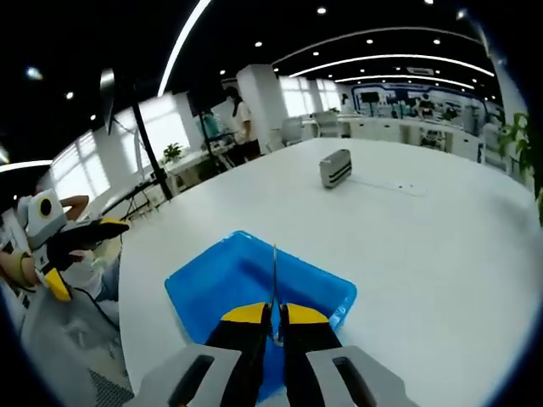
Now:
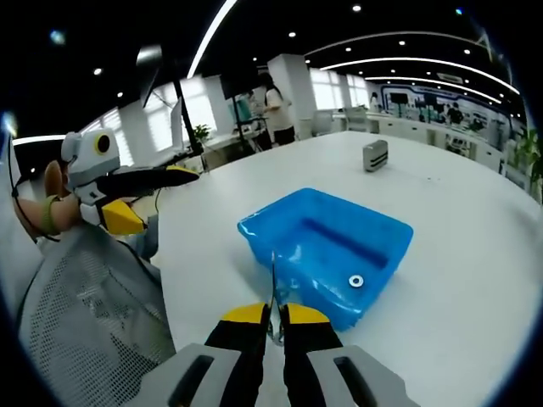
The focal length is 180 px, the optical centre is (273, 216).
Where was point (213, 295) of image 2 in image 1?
[159, 344]
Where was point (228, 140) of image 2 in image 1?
[198, 158]
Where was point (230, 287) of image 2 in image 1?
[172, 337]
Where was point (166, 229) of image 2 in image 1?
[127, 270]
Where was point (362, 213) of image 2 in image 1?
[296, 262]
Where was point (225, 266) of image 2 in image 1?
[169, 315]
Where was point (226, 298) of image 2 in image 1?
[169, 349]
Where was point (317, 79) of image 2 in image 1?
[287, 86]
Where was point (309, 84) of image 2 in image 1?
[278, 92]
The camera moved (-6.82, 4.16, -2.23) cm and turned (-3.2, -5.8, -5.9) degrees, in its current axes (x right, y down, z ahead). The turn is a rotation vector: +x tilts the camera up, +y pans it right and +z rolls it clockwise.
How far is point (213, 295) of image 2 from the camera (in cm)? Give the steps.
In image 1: (159, 344)
Lens distortion: too large to triangulate
Depth by eye ≈ 18.9 cm
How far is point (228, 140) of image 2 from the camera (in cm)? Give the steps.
In image 1: (198, 158)
Lens distortion: too large to triangulate
Depth by eye ≈ 192.6 cm
